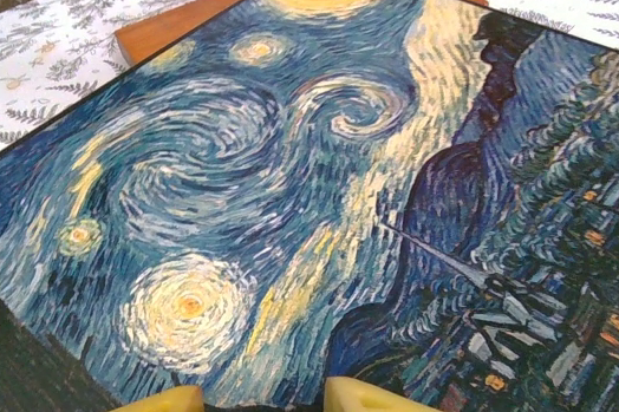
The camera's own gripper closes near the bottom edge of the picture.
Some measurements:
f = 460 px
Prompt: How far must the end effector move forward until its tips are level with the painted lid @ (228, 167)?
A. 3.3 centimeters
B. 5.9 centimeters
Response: B

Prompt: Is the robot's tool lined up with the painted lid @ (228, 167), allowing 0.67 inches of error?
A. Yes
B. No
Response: B

